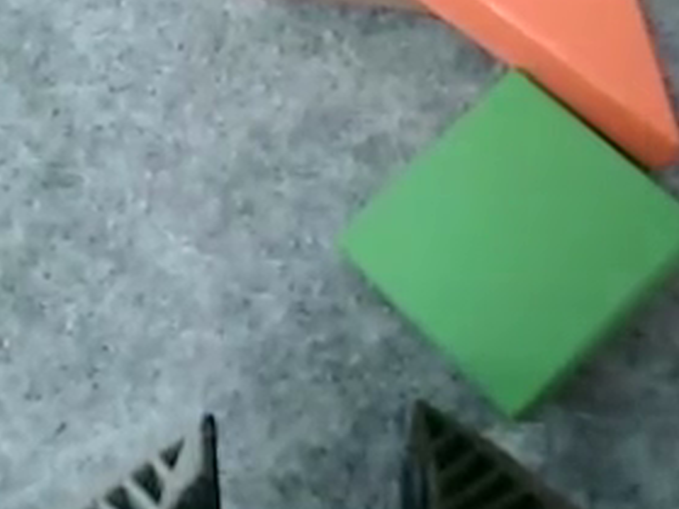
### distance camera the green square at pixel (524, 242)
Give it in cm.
13.9

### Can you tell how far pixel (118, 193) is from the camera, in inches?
6.3

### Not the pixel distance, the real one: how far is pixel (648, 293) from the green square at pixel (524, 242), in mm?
16

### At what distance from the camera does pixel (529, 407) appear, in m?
0.138

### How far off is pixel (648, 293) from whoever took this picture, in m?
0.138

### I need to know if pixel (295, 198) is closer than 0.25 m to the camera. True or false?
true

